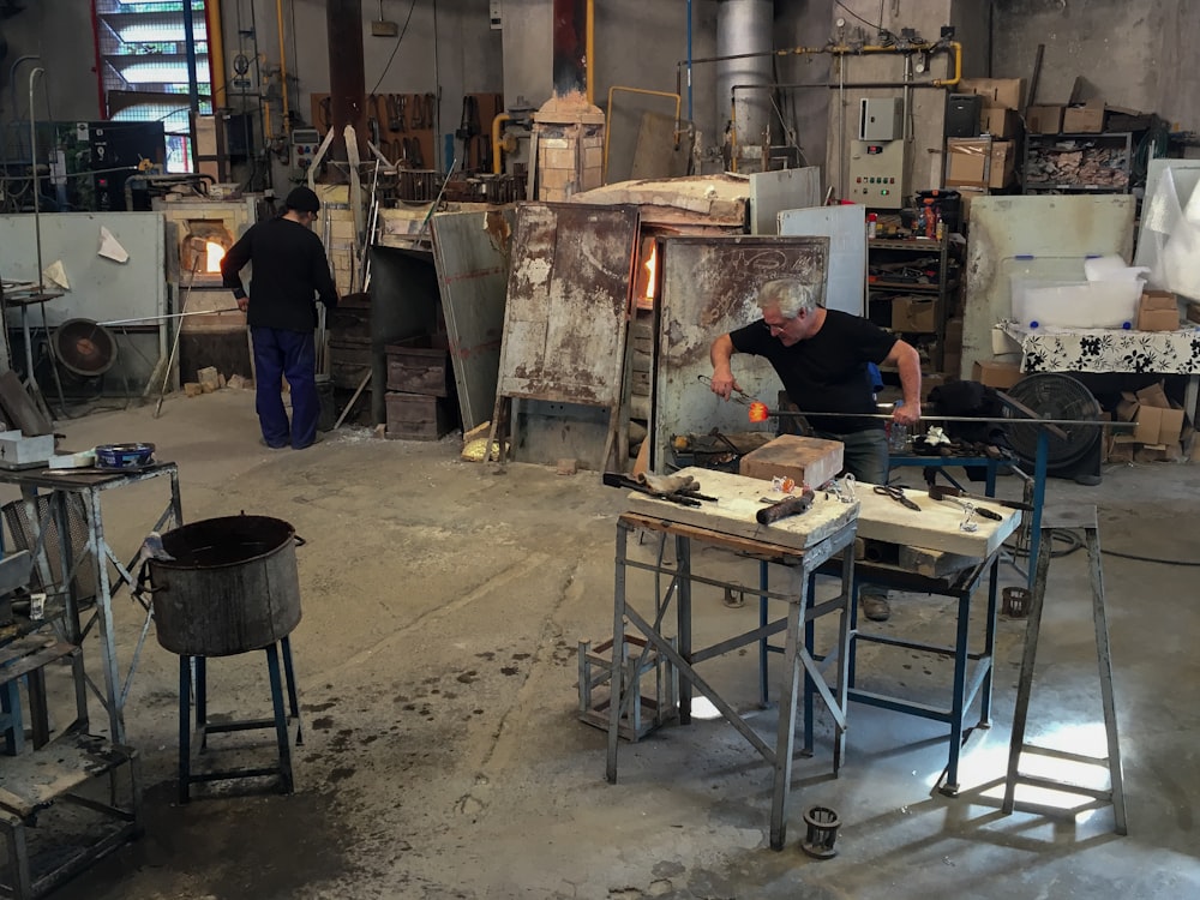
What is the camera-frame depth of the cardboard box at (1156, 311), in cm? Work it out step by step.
Edge pixels: (1136, 314), (1181, 314)
Physical span parallel to the image plane ≈ 27.9 cm
Apparent span = 1181 - 1136 = 45 px
Focal length ≈ 1170 px
Distance = focal length * physical span / apparent span = 1170 * 27.9 / 45 = 725.4 cm
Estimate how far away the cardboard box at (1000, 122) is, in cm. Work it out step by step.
Edge pixels: (980, 122), (1021, 122)
Physical span parallel to the image plane ≈ 34.6 cm
Apparent span = 1021 - 980 = 41 px
Distance = focal length * physical span / apparent span = 1170 * 34.6 / 41 = 987.4 cm
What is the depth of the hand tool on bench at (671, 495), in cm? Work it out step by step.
Edge pixels: (602, 478), (716, 498)
Physical span parallel to the image plane ≈ 37.4 cm
Apparent span = sqrt((716 - 602)^2 + (498 - 478)^2) = 116 px
Distance = focal length * physical span / apparent span = 1170 * 37.4 / 116 = 377.2 cm
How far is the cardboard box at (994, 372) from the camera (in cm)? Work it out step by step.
Edge pixels: (972, 372), (1022, 377)
Physical span parallel to the image plane ≈ 33.7 cm
Apparent span = sqrt((1022 - 972)^2 + (377 - 372)^2) = 50 px
Distance = focal length * physical span / apparent span = 1170 * 33.7 / 50 = 788.6 cm
